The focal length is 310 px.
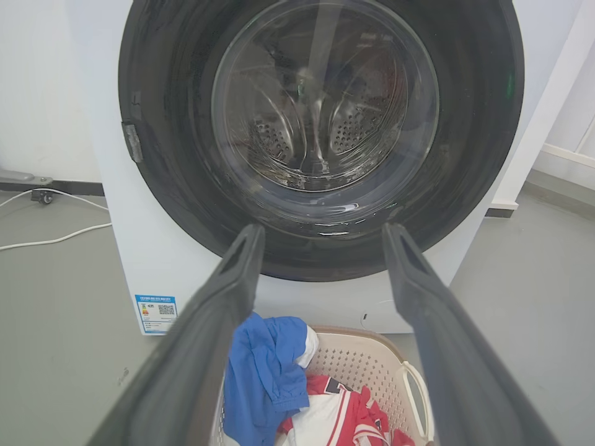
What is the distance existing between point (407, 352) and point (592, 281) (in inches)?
32.16

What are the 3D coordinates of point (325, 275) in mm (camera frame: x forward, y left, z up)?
(502, -45, -87)

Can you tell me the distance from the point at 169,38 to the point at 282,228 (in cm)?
28.4

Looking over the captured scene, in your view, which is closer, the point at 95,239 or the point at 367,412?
the point at 367,412

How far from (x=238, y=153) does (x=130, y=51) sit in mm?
178

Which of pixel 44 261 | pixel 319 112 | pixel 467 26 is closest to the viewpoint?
pixel 467 26

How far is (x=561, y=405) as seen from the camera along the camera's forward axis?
59.1 centimetres

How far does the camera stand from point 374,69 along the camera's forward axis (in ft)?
1.296

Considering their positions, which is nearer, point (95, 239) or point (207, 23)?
point (207, 23)

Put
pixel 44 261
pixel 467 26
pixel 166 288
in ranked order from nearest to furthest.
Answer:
pixel 467 26, pixel 166 288, pixel 44 261

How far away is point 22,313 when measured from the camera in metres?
0.712

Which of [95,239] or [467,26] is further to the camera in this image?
[95,239]

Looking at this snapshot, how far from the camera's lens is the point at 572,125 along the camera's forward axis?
55.64 inches

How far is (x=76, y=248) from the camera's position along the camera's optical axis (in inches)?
35.63

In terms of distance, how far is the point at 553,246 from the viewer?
109.8 centimetres

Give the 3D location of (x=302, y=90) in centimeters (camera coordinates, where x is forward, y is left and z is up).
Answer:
(42.3, -0.6, 18.6)

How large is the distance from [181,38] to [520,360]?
0.923 metres

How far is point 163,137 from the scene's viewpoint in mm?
397

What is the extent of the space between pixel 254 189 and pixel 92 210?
32.96 inches

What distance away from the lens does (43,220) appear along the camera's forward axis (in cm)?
100.2

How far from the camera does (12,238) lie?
3.028 ft

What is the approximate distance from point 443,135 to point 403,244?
1.241 feet

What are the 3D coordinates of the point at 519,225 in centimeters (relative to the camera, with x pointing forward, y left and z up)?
(121.9, -95.6, -1.4)
